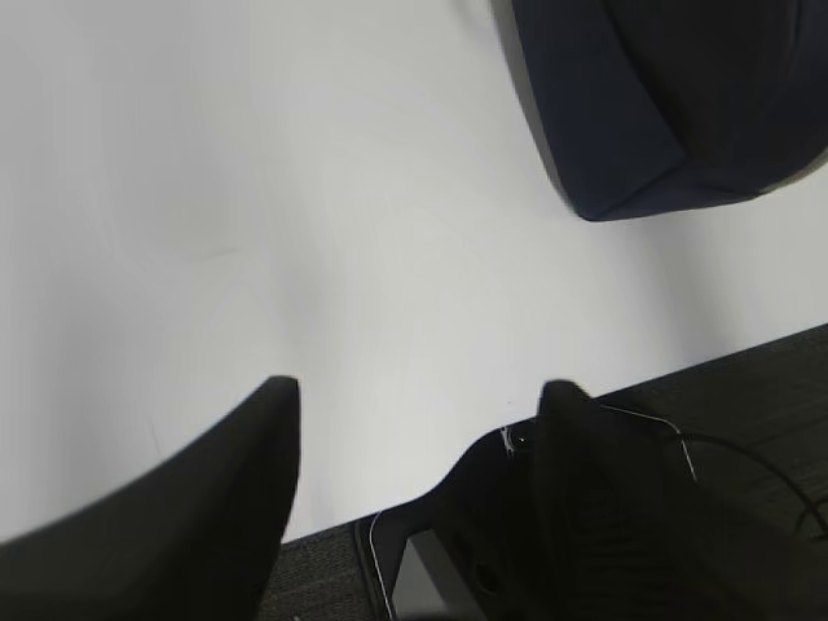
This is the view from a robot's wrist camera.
To aim at the lunch bag at <647, 105>, where should the TCP go, across and up or down? I need it in centimeters. A rough figure will do. Count left and up as positive.
[-12, +5]
Robot self-check: advance 10 cm in gripper direction; still short of the lunch bag at <647, 105>? (yes/no)
Yes
